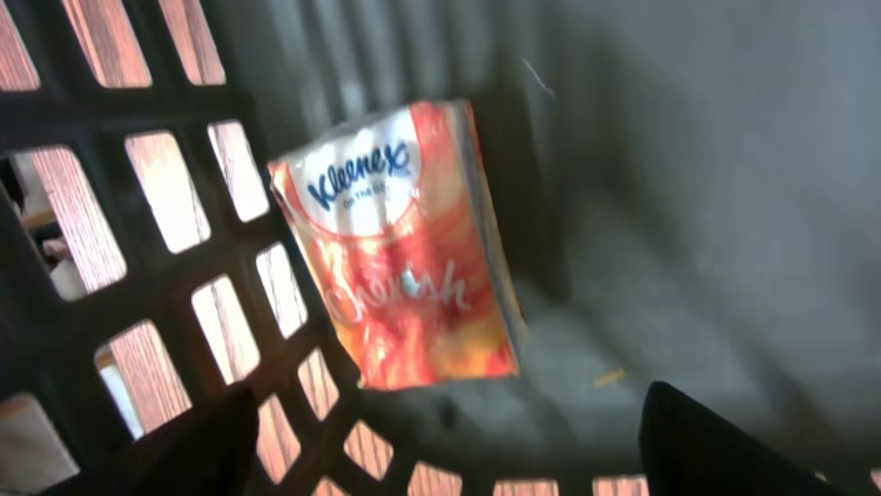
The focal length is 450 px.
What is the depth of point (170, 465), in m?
0.067
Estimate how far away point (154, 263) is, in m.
0.094
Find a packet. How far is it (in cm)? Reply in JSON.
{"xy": [380, 188], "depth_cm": 11.1}
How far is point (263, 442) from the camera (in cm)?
11.6
